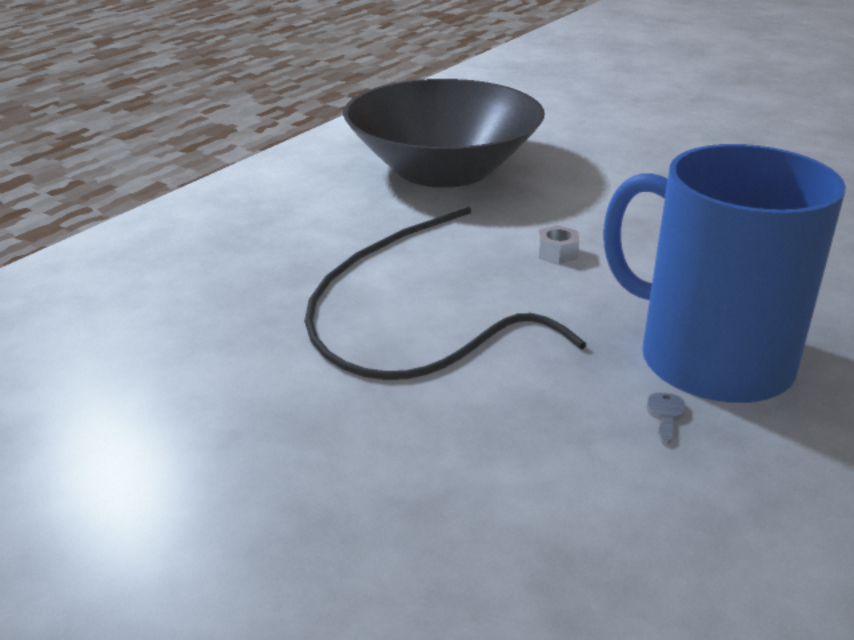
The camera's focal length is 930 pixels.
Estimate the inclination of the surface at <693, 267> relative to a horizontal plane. approx. 90°
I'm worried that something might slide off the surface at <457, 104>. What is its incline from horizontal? approx. 50°
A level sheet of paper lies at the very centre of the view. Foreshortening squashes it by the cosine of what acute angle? approx. 57°
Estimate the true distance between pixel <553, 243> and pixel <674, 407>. approx. 165 mm
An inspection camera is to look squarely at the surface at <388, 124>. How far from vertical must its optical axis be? approx. 49°
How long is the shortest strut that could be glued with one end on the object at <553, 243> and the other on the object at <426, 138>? approx. 78 mm
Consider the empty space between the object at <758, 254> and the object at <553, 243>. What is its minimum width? approx. 67 mm
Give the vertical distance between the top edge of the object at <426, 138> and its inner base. approx. 45 mm
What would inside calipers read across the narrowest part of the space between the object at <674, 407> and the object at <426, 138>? approx. 246 mm
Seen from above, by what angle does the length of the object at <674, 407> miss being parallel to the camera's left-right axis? approx. 77°
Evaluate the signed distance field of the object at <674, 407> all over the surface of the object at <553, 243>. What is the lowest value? approx. 147 mm
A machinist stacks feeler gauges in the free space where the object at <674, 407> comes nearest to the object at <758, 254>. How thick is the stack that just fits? approx. 10 mm
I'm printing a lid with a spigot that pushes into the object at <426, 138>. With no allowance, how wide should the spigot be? approx. 147 mm
